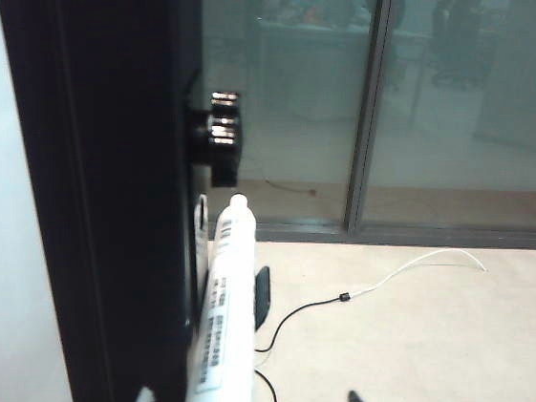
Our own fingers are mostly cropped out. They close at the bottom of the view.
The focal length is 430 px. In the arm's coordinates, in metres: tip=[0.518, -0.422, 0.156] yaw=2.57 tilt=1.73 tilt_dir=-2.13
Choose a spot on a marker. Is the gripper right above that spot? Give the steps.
Marker: pixel (224, 325)
Where the gripper would land: (249, 396)
Error right in the image ≈ -0.008 m
Error up in the image ≈ 0.016 m
Image right, in the arm's axes = (cos(yaw), sin(yaw)) = (cos(2.57), sin(2.57)) = (-0.841, 0.541)
Image up, in the arm's axes = (-sin(yaw), cos(yaw)) = (-0.541, -0.841)
Move = error right × image right + error up × image up = -0.008 × (-0.841, 0.541) + 0.016 × (-0.541, -0.841) = (-0.002, -0.018) m
New position = tip + move = (0.518, -0.422) + (-0.002, -0.018) = (0.516, -0.440) m
Length of the move = √((-0.002)² + (-0.018)²) = 0.018 m
Lined up (within 0.02 m)? 0.018 < 0.02, so yes
